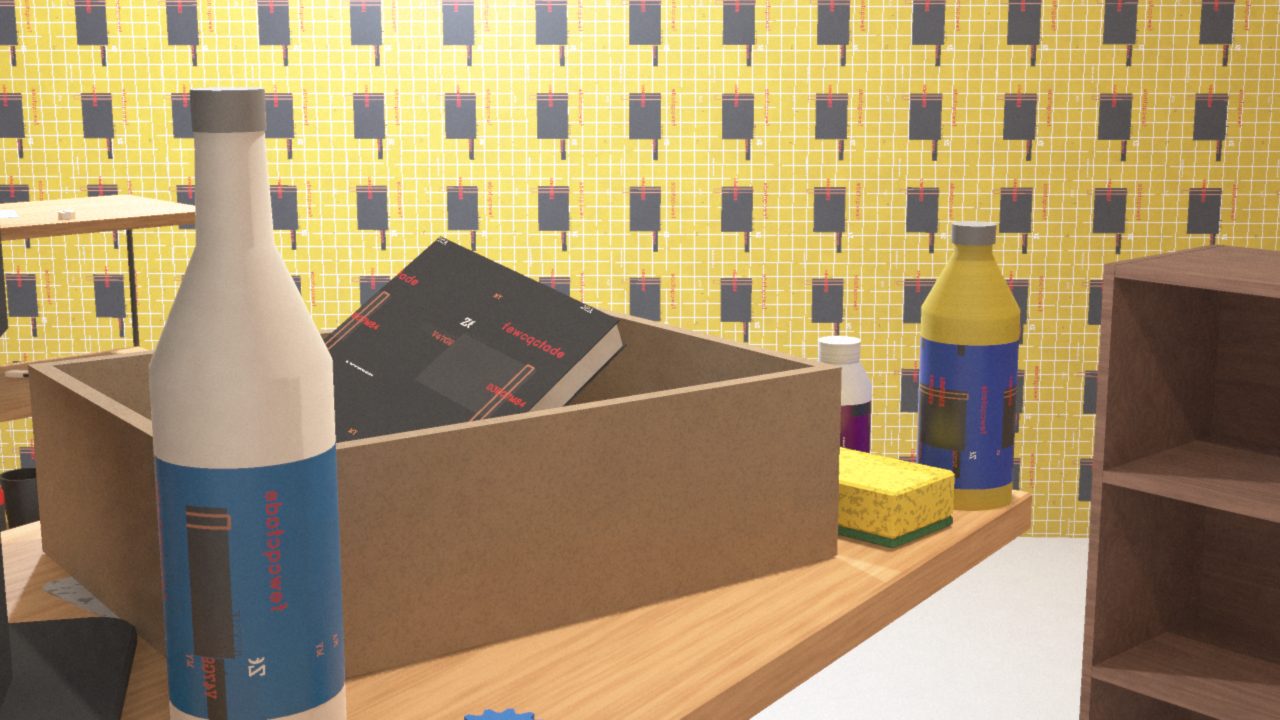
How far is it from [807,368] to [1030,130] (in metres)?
2.91

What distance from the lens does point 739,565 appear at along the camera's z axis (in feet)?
3.22

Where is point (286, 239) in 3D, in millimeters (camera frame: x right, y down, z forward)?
(-832, -284, 3884)

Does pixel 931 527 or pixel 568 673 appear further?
pixel 931 527

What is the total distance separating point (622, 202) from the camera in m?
3.83

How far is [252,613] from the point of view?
0.68m

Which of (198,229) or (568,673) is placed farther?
(568,673)

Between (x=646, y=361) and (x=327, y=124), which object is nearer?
(x=646, y=361)

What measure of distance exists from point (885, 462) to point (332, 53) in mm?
2928

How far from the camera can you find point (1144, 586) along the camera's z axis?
242.4 cm

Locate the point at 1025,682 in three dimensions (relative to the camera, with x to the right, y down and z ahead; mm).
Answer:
(719, 602, 3076)

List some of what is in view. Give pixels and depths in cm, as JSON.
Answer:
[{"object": "bottle", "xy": [245, 453], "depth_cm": 67.0}]

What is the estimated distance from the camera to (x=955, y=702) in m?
2.99

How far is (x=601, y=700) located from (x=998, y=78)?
313.7 centimetres

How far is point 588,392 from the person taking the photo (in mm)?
1219

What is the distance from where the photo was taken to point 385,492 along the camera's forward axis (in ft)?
2.73

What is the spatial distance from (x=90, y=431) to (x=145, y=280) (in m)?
3.13

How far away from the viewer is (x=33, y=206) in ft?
7.67
